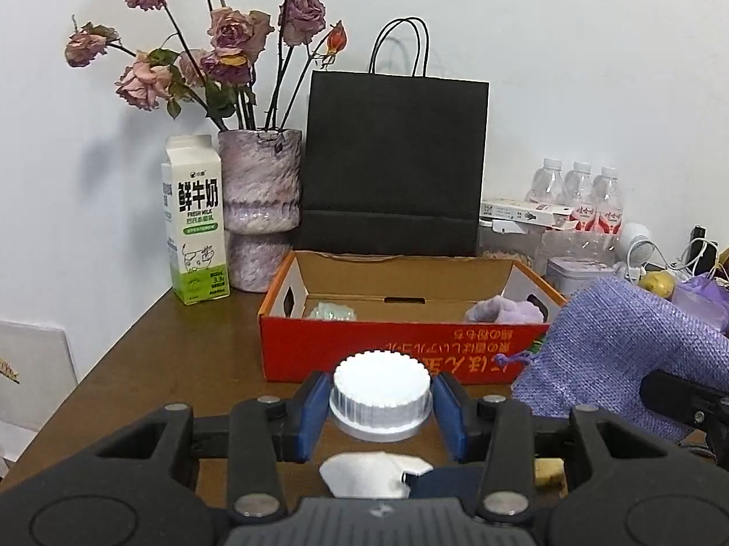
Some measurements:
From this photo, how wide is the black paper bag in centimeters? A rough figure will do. 25
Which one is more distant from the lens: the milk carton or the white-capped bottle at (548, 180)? white-capped bottle
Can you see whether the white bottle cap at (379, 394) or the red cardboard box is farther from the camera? red cardboard box
